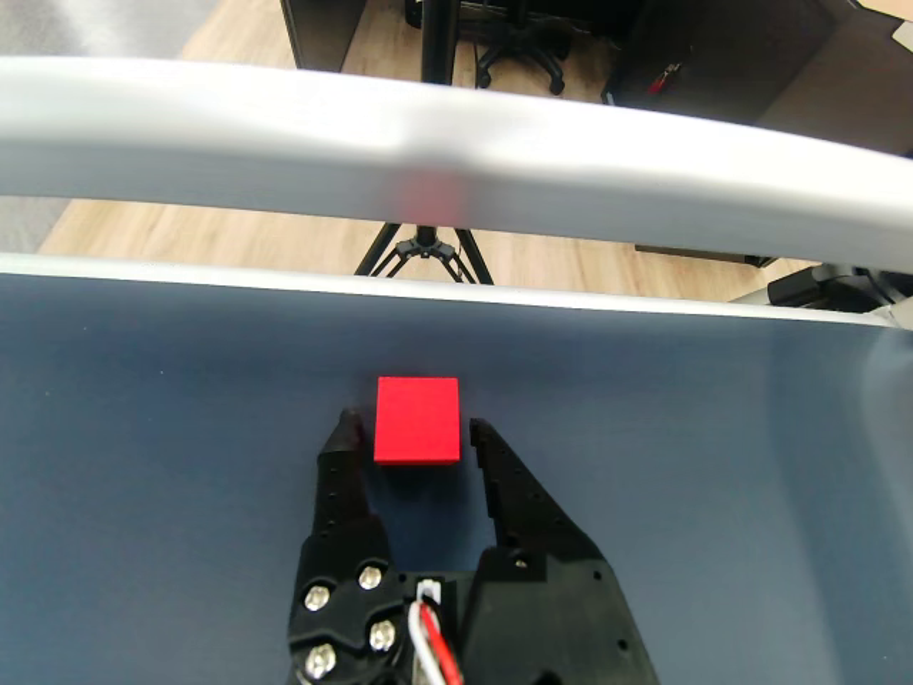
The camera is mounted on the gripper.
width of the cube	32 millimetres.
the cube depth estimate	134 millimetres.
